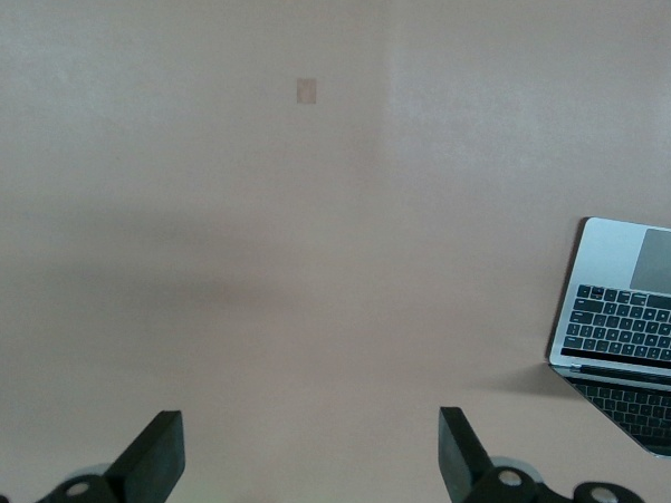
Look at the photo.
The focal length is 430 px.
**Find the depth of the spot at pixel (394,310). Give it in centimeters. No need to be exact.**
58 centimeters

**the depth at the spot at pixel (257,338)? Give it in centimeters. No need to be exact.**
59 centimeters

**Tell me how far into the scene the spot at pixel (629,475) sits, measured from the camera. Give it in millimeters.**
640 millimeters

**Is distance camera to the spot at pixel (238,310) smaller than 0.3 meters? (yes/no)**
no

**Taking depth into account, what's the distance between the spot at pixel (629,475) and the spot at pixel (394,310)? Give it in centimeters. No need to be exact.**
45 centimeters

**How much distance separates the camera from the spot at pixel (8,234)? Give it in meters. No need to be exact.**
0.56 meters

